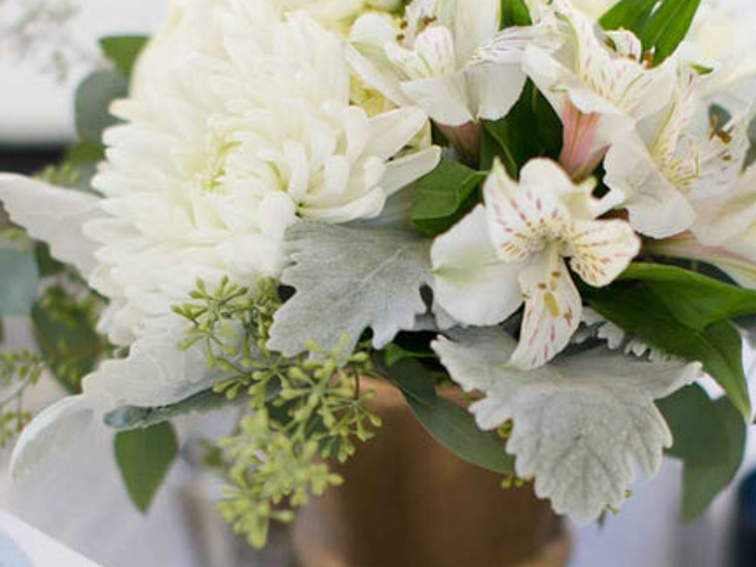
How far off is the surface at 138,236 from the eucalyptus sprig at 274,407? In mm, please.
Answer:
Around 53 millimetres.
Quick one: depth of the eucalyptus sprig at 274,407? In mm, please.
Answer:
Around 632 millimetres.
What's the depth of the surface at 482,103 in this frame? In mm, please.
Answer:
Around 600 millimetres.
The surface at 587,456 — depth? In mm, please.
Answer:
Around 588 millimetres.
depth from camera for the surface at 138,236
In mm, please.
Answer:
Around 629 millimetres.
